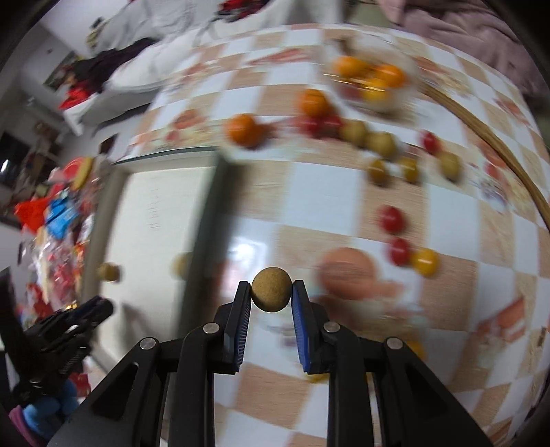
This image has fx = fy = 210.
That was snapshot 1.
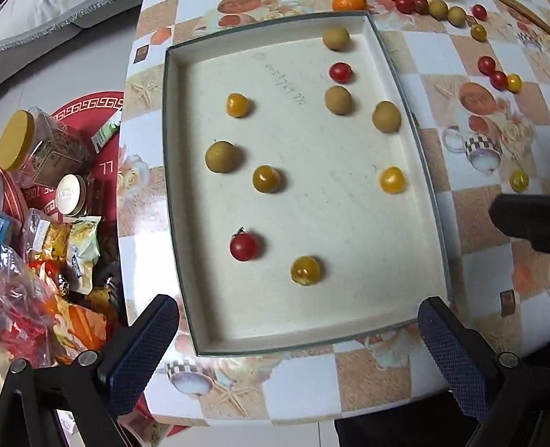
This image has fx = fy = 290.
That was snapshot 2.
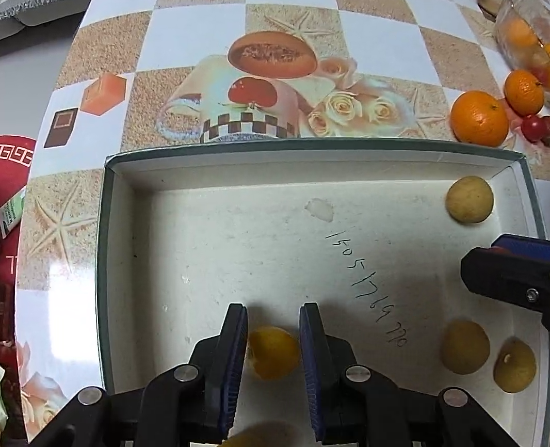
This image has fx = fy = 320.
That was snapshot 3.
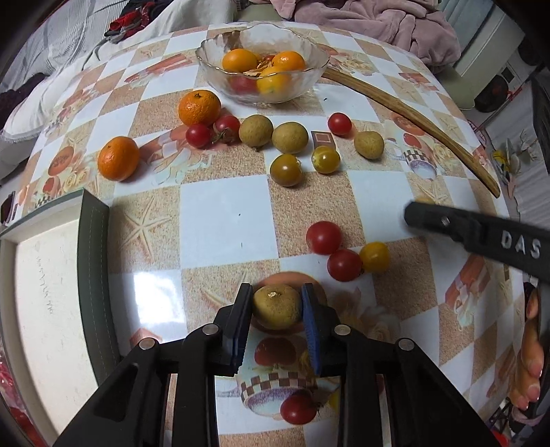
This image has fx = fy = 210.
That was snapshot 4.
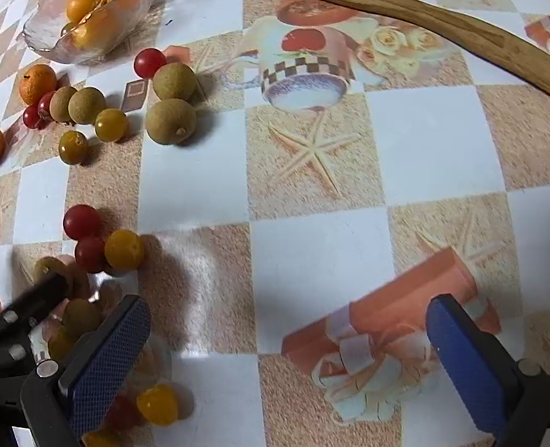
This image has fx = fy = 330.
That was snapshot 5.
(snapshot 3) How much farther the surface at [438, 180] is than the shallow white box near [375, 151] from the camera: 28 millimeters.
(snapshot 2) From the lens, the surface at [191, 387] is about 235 millimeters away.
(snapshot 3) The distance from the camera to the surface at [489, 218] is 156 millimeters.
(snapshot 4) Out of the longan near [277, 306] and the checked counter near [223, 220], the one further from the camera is the checked counter.
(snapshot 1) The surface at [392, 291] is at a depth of 144 millimeters.
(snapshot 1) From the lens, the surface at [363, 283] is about 153 millimeters away.
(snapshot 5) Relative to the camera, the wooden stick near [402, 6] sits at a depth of 155 millimeters.
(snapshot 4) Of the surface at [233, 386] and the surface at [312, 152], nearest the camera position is the surface at [233, 386].
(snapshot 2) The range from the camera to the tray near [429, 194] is 204 millimeters.
